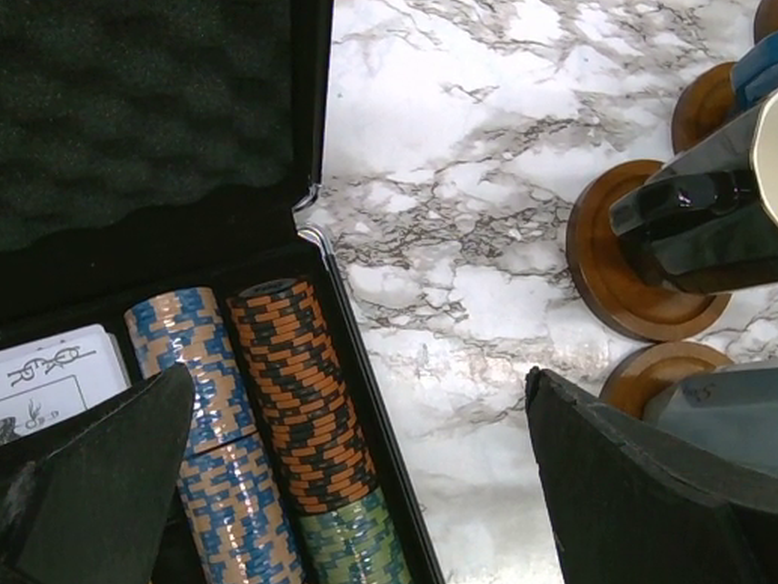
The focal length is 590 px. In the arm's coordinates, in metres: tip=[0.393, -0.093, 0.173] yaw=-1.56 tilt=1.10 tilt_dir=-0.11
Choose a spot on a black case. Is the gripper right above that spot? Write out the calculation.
Black case: at (45, 42)
Spot straight below the gripper: (309, 404)
Offset right in the image: about -0.087 m
Offset up in the image: about 0.095 m
Image right, in the arm's axes = (cos(yaw), sin(yaw)) = (cos(-1.56), sin(-1.56)) = (0.011, -1.000)
Image up, in the arm's axes = (-sin(yaw), cos(yaw)) = (1.000, 0.011)
Move = offset right * image right + offset up * image up = -0.087 * (0.011, -1.000) + 0.095 * (1.000, 0.011) = (0.094, 0.088) m
New position = tip + move = (0.393, -0.093) + (0.094, 0.088) = (0.487, -0.005) m
Distance to move = sqrt(0.094^2 + 0.088^2) = 0.129 m
Lined up (within 0.02 m)? 0.129 >= 0.02, so no
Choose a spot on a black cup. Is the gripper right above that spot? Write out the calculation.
Black cup: at (756, 208)
Spot straight below the gripper: (309, 404)
Offset right in the image: about 0.170 m
Offset up in the image: about 0.076 m
Image right, in the arm's axes = (cos(yaw), sin(yaw)) = (cos(-1.56), sin(-1.56)) = (0.011, -1.000)
Image up, in the arm's axes = (-sin(yaw), cos(yaw)) = (1.000, 0.011)
Move = offset right * image right + offset up * image up = 0.170 * (0.011, -1.000) + 0.076 * (1.000, 0.011) = (0.078, -0.169) m
New position = tip + move = (0.393, -0.093) + (0.078, -0.169) = (0.471, -0.262) m
Distance to move = sqrt(0.078^2 + (-0.169)^2) = 0.186 m
Lined up (within 0.02 m)? 0.186 >= 0.02, so no
